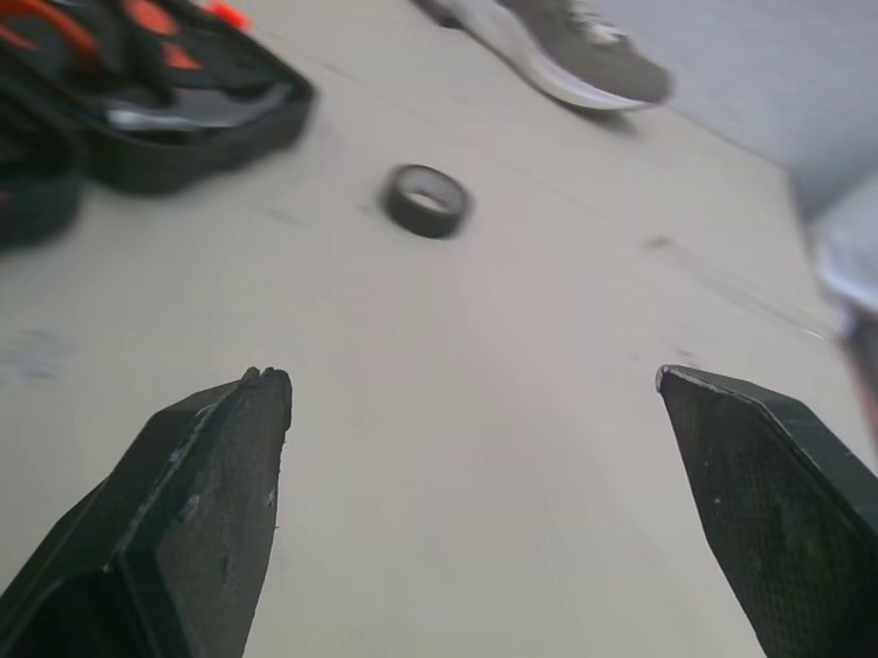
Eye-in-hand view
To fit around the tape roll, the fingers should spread 4.5 cm.
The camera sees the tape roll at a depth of 27.5 cm.
